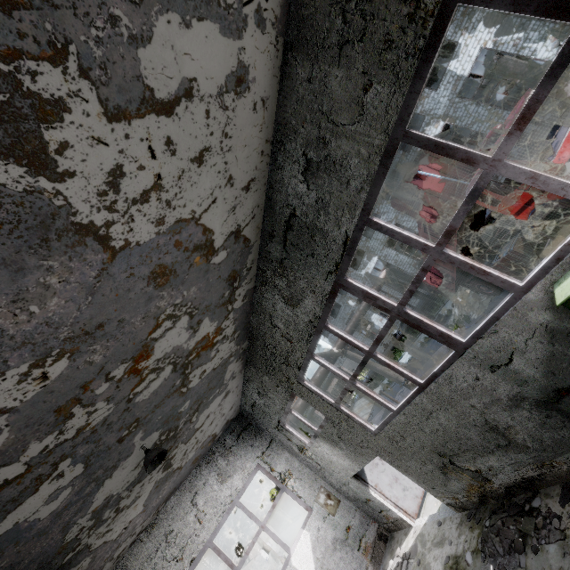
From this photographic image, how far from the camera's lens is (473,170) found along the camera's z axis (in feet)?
36.1

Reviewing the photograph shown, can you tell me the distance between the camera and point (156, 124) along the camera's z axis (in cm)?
291

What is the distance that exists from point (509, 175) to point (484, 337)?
2.42 metres

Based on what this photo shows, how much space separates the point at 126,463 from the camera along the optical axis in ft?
19.5

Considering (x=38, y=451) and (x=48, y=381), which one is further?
(x=38, y=451)

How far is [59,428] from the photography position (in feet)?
12.6

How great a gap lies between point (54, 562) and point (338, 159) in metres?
8.94

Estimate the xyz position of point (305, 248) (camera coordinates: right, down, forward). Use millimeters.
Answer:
(387, -696, 5500)

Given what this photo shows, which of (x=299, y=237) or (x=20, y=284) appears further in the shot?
(x=299, y=237)

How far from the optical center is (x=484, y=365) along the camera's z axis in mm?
4676

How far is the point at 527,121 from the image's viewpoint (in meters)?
2.99

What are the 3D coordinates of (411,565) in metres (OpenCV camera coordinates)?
(3.49, 7.71, 7.84)

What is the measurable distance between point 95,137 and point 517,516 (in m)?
8.77

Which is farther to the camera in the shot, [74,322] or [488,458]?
[488,458]

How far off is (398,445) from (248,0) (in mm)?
8785

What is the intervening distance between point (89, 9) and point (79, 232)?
176 centimetres

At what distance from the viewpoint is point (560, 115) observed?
7742 mm

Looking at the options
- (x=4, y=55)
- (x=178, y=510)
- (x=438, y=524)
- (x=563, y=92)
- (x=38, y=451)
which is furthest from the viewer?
(x=178, y=510)

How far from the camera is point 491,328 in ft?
14.1

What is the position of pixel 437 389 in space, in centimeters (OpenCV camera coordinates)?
(294, 202, 549)

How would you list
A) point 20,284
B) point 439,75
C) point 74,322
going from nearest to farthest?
point 20,284 → point 74,322 → point 439,75

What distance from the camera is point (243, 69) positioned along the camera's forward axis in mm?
3492

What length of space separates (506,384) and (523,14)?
15.7ft
